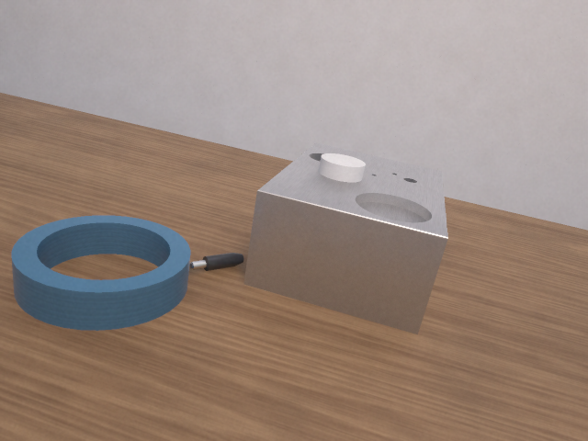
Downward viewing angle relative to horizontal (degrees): 22 deg
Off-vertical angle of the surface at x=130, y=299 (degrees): 0 deg
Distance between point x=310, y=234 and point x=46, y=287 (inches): 6.0 inches
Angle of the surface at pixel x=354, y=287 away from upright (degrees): 0 deg
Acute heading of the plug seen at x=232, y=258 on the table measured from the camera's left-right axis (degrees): 34 deg
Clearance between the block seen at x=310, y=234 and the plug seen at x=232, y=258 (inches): 0.4 inches
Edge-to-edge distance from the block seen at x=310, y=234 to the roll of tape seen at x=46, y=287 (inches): 1.5 inches
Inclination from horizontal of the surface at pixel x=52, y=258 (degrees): 90 deg
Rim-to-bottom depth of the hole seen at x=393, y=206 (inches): 0.3 inches
